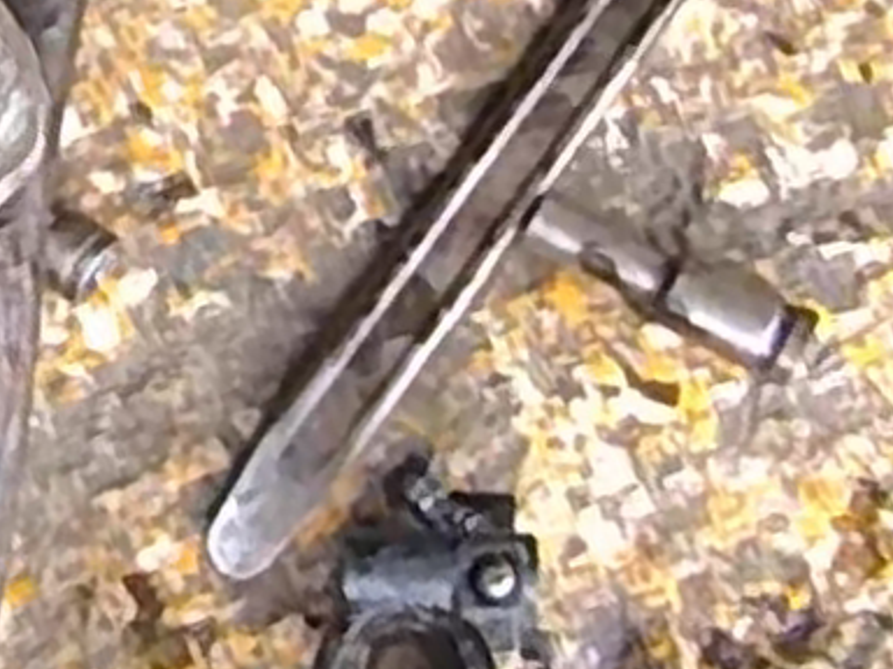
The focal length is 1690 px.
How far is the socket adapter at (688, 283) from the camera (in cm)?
44.6
